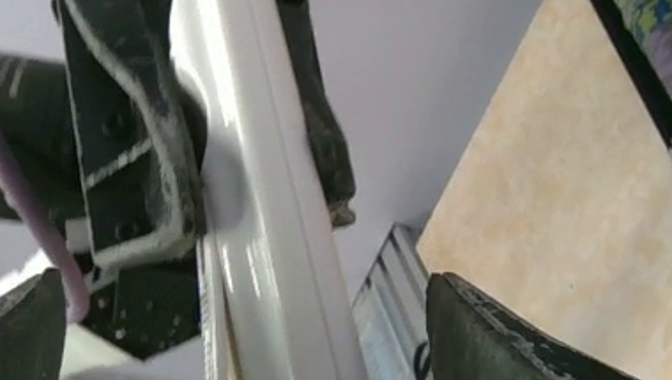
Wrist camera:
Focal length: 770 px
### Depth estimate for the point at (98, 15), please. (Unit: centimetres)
19.2

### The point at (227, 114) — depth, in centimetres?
14.8

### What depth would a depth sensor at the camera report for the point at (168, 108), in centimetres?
15.3

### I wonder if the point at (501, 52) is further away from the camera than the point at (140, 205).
Yes

